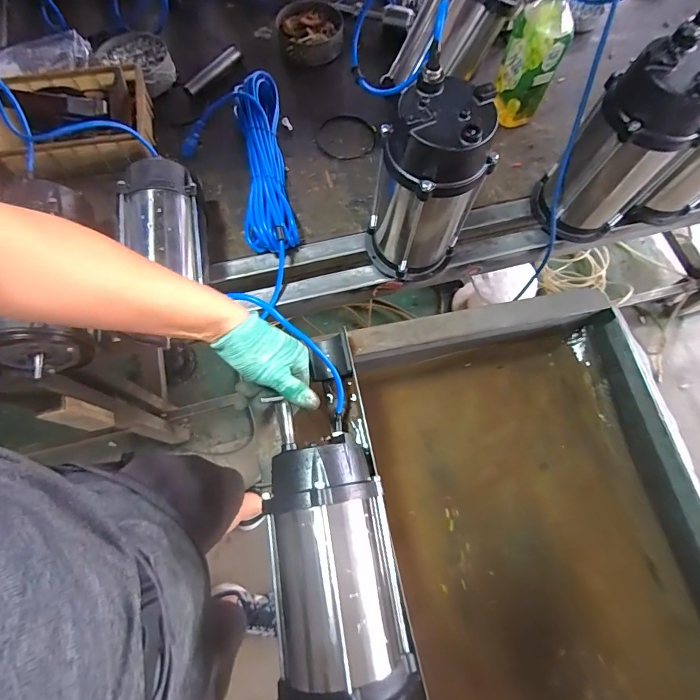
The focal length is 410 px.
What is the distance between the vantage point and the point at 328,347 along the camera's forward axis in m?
0.596

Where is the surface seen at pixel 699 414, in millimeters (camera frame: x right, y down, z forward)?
(1152, 212, 1337)

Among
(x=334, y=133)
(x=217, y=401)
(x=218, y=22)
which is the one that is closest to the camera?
(x=334, y=133)

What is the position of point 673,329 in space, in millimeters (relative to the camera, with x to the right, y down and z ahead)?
(1130, -73, 1417)

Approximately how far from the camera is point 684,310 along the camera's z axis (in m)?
1.414

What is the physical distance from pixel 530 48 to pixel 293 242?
478 millimetres

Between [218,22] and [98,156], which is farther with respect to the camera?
[218,22]

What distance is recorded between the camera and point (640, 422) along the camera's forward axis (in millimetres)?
619

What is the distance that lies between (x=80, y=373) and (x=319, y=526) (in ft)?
2.126

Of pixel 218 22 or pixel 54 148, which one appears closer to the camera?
pixel 54 148

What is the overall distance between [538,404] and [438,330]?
0.925 ft

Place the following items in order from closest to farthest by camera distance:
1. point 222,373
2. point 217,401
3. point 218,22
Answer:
point 218,22, point 217,401, point 222,373

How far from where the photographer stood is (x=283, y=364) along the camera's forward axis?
46.1 centimetres

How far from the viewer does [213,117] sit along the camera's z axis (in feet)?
2.375

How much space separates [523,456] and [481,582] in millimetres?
226

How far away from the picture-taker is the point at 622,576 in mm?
648

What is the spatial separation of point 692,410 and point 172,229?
1625 mm

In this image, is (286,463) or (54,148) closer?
(286,463)

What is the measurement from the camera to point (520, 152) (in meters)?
0.739

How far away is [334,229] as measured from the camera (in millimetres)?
682

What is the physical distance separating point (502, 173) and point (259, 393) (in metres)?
0.565

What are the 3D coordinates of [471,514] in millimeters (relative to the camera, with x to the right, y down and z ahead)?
(216, 292, 722)

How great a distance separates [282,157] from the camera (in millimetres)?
728
